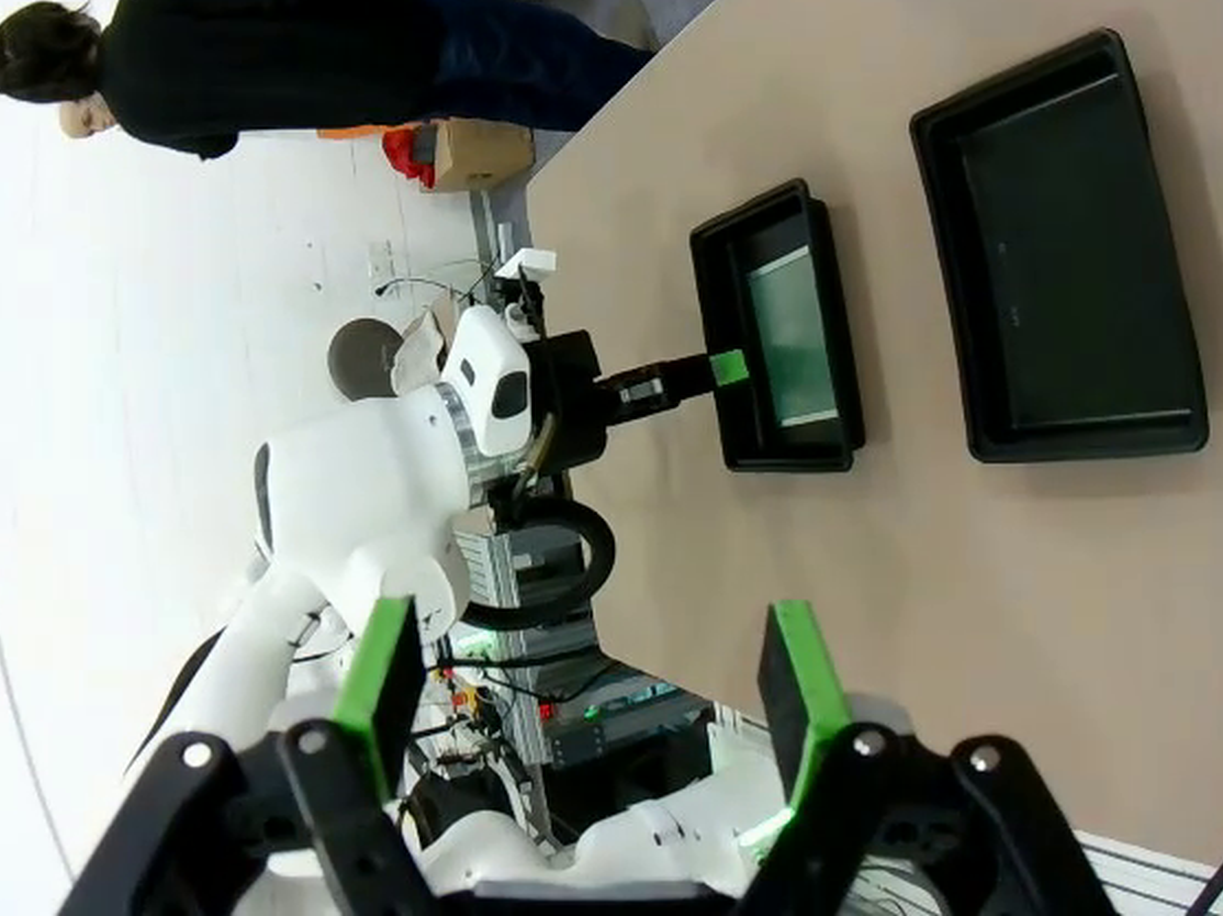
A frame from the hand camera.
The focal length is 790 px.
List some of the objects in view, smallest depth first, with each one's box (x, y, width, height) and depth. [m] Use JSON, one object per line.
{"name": "black plastic tray", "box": [911, 31, 297, 430], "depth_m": 0.342}
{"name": "green rectangular sheet", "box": [747, 246, 92, 182], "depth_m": 0.551}
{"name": "black plastic tray", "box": [689, 180, 176, 292], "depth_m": 0.596}
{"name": "cardboard box", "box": [430, 119, 104, 74], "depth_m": 3.032}
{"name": "red bag", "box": [382, 127, 53, 62], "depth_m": 3.306}

